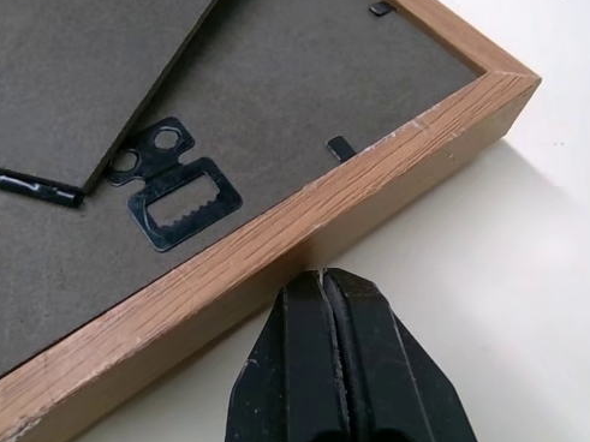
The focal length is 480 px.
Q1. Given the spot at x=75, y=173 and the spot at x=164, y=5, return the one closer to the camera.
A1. The spot at x=75, y=173

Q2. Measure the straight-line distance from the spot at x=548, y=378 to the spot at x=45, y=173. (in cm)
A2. 12.1 cm

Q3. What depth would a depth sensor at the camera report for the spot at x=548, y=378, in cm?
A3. 10.9 cm

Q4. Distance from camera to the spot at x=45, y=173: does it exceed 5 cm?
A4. Yes

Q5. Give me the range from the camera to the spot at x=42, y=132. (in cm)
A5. 10.3 cm

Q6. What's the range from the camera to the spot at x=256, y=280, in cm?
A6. 8.9 cm

